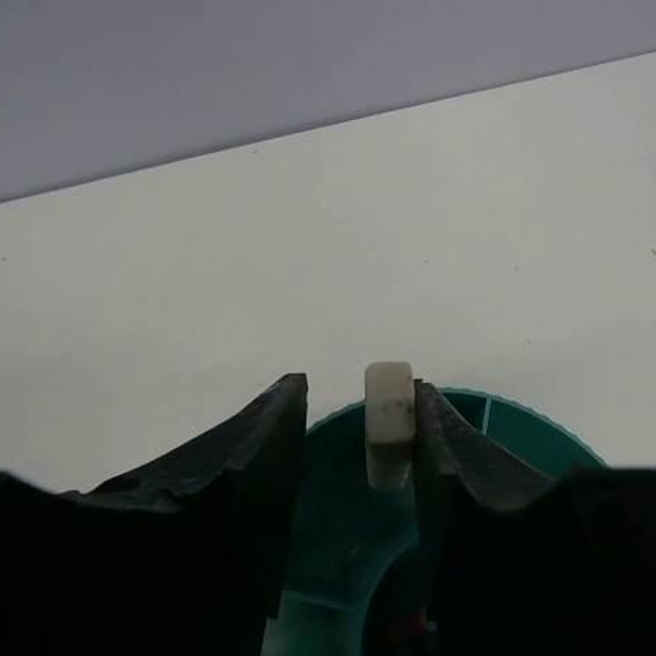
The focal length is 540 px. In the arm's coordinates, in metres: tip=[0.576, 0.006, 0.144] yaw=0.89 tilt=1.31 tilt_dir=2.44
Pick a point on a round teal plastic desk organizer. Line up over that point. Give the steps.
Round teal plastic desk organizer: at (354, 532)
Spot straight below the gripper: (349, 419)
Offset right in the image ~ 0.004 m
Offset up in the image ~ -0.032 m
Image right, in the arm's axes = (cos(yaw), sin(yaw)) = (cos(0.89), sin(0.89)) = (0.629, 0.777)
Image up, in the arm's axes = (-sin(yaw), cos(yaw)) = (-0.777, 0.629)
Move = offset right * image right + offset up * image up = 0.004 * (0.629, 0.777) + (-0.032) * (-0.777, 0.629) = (0.027, -0.017) m
New position = tip + move = (0.576, 0.006) + (0.027, -0.017) = (0.603, -0.011) m
Distance to move = sqrt(0.027**2 + (-0.017)**2) = 0.032 m
Lined up to begin with (within 0.02 m)? 0.032 >= 0.02, so no
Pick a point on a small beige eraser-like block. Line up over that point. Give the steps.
Small beige eraser-like block: at (391, 417)
Spot straight below the gripper: (349, 419)
Offset right in the image ~ 0.007 m
Offset up in the image ~ -0.012 m
Image right, in the arm's axes = (cos(yaw), sin(yaw)) = (cos(0.89), sin(0.89)) = (0.629, 0.777)
Image up, in the arm's axes = (-sin(yaw), cos(yaw)) = (-0.777, 0.629)
Move = offset right * image right + offset up * image up = 0.007 * (0.629, 0.777) + (-0.012) * (-0.777, 0.629) = (0.014, -0.002) m
New position = tip + move = (0.576, 0.006) + (0.014, -0.002) = (0.590, 0.004) m
Distance to move = sqrt(0.014**2 + (-0.002)**2) = 0.014 m
Lined up to begin with (within 0.02 m)? 0.014 < 0.02, so yes
